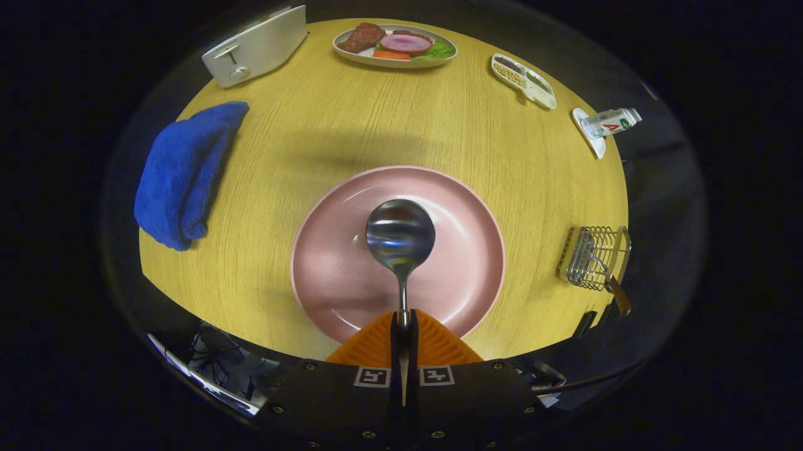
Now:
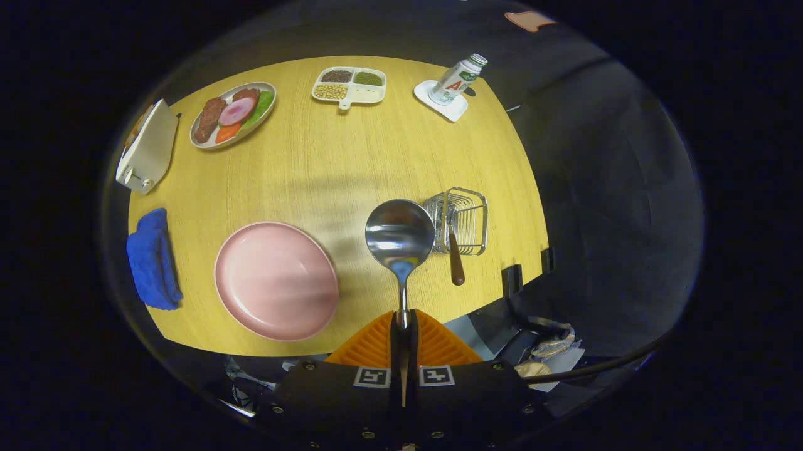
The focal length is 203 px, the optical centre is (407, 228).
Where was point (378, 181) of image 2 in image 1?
[550, 187]
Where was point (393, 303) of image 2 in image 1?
[509, 325]
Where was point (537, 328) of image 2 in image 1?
[537, 373]
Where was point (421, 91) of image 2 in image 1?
[576, 116]
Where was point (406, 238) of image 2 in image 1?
moved
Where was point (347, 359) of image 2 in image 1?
on the gripper
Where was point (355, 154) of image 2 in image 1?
[535, 148]
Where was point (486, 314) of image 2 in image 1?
hidden
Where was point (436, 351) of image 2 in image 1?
on the gripper
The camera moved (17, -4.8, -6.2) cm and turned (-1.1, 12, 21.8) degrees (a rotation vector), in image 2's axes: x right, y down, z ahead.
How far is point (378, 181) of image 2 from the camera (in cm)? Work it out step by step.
In image 1: (550, 187)
Lens distortion: too large to triangulate
Depth by eye ≈ 34.1 cm
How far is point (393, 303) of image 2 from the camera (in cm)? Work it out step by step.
In image 1: (509, 325)
Lens distortion: too large to triangulate
Depth by eye ≈ 32.7 cm
